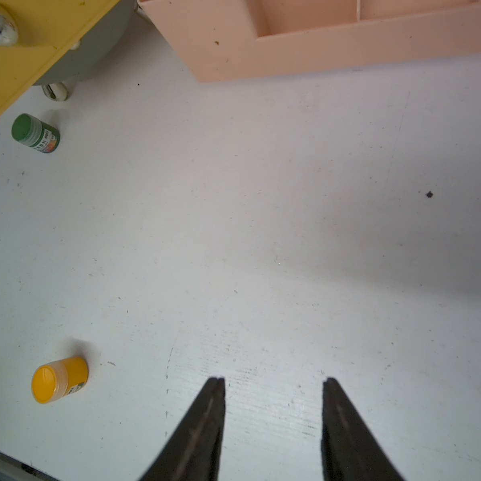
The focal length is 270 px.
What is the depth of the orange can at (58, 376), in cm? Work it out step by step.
Actual size ≈ 3.2 cm
Opposite edges: (53, 362), (65, 395)
Apparent size = √((65 − 53)² + (395 − 362)²) = 35 px
Distance = focal length × actual size / apparent size = 270 × 3.2 / 35 = 24.7 cm
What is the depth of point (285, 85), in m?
0.268
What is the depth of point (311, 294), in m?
0.233
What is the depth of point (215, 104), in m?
0.287
